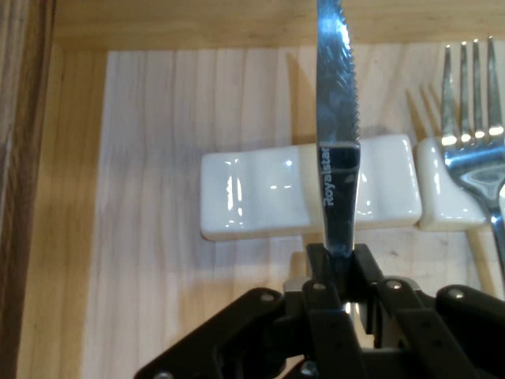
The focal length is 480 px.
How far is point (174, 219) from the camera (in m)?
0.26
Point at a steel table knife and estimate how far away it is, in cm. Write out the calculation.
Pixel: (335, 80)
Edges: (317, 139), (357, 137)
Size in the image = sqrt((357 - 317)^2 + (139 - 137)^2) = 40 px
Real size ≈ 1.3 cm
Depth = focal length * real size / size in the image = 480 * 1.3 / 40 = 15.6 cm
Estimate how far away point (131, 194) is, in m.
0.26
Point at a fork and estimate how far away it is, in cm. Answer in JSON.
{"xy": [474, 150], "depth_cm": 22.0}
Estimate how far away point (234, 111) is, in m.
0.26
